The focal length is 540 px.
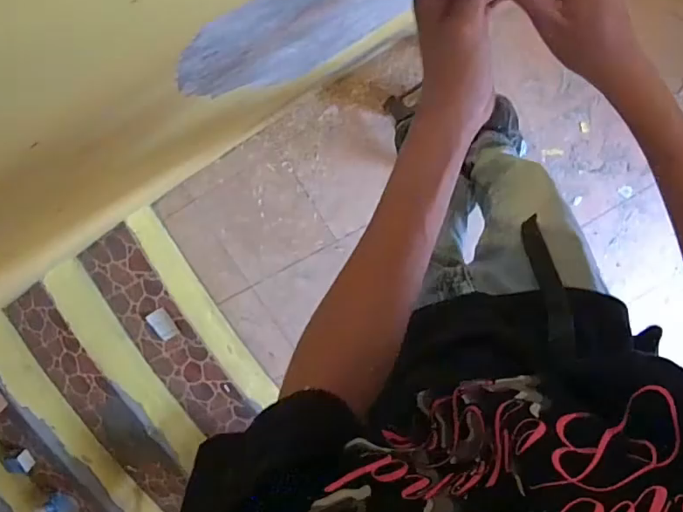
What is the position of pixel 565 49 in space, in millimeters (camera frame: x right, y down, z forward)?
(143, -128, 301)

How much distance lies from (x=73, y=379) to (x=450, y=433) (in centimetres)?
183.8

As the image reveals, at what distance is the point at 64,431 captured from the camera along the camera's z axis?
1814 mm

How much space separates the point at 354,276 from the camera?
0.370m

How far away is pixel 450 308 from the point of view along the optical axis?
542 millimetres

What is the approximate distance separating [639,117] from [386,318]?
220 mm

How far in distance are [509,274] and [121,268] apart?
5.388ft

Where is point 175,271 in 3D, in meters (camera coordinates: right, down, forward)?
(-0.651, 0.072, 2.044)

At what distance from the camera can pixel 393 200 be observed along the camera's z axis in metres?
0.353

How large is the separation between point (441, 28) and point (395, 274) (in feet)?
0.545

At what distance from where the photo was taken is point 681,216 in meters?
0.323

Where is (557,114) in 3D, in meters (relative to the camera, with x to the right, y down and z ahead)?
(0.740, -0.470, 1.682)

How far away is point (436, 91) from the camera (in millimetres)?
325

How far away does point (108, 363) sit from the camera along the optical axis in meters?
2.097

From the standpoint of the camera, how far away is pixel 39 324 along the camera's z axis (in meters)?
1.752

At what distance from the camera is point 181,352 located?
6.422ft
